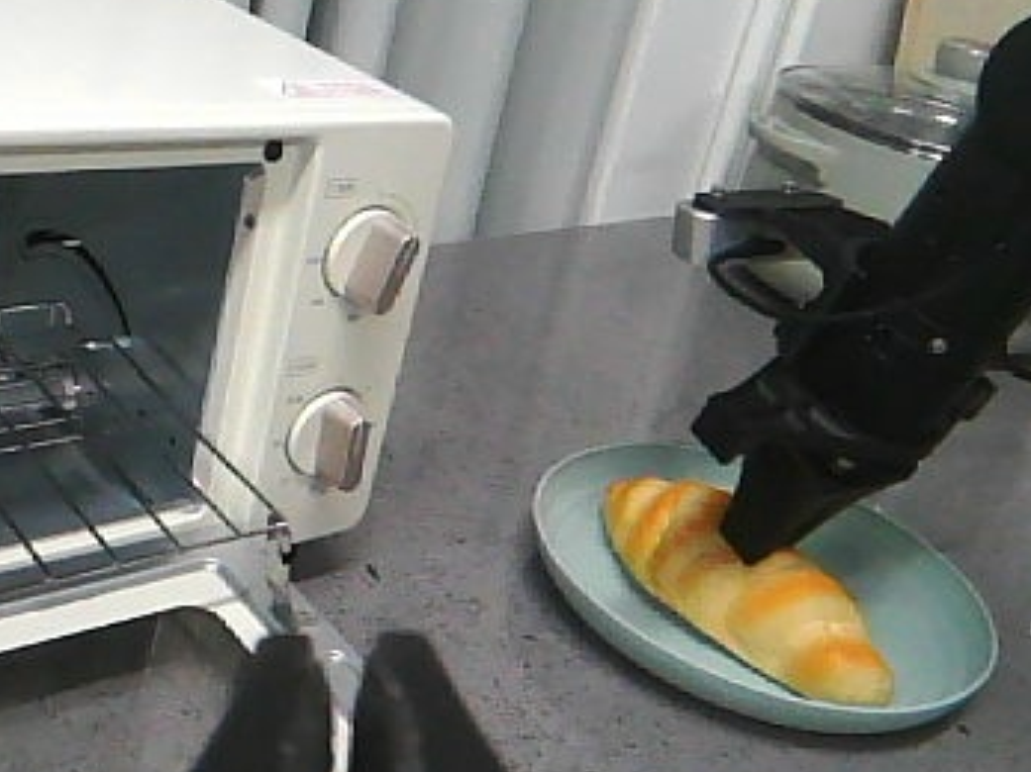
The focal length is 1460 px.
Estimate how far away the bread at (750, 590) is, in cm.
60.9
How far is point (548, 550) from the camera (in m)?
0.61
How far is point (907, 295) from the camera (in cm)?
53.2
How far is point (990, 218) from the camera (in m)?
0.50
